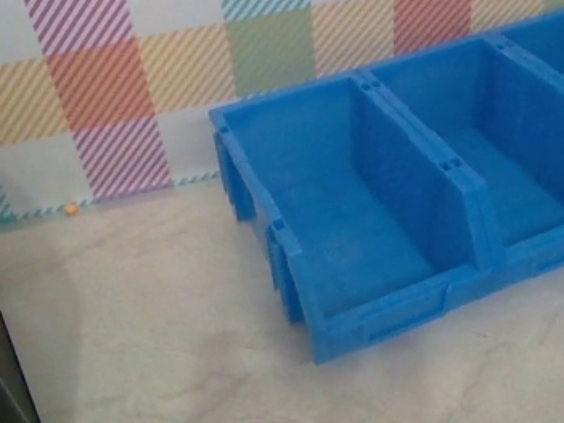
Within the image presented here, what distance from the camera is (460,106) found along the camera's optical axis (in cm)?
67.9

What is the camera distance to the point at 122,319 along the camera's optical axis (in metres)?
0.56

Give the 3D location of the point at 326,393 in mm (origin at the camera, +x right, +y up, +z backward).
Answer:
(34, -137, -490)

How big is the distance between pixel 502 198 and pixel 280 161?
22.2 centimetres

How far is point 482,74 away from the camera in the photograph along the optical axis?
0.65 m

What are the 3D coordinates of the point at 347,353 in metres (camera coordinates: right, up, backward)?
(0.050, -0.107, -0.491)

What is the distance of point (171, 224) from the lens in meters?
0.65

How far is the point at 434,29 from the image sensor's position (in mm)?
662

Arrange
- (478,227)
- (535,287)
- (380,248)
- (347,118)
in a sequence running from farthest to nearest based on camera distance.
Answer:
(347,118), (380,248), (535,287), (478,227)

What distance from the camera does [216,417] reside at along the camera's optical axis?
0.48 m

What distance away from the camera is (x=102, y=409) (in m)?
0.50

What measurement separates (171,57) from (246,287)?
0.24 meters

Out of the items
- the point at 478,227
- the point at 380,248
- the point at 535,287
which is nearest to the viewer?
the point at 478,227

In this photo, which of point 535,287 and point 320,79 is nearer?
point 535,287

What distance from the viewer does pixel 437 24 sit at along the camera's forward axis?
25.97 inches

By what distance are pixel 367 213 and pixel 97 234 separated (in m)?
0.27

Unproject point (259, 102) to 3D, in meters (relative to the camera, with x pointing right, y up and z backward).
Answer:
(-0.021, 0.104, -0.591)

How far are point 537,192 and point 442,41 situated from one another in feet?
0.63

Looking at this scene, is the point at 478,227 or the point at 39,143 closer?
the point at 478,227

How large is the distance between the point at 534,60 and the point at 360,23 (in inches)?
6.89

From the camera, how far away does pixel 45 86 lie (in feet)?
1.99

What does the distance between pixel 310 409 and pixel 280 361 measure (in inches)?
1.92

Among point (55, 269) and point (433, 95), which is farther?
point (433, 95)
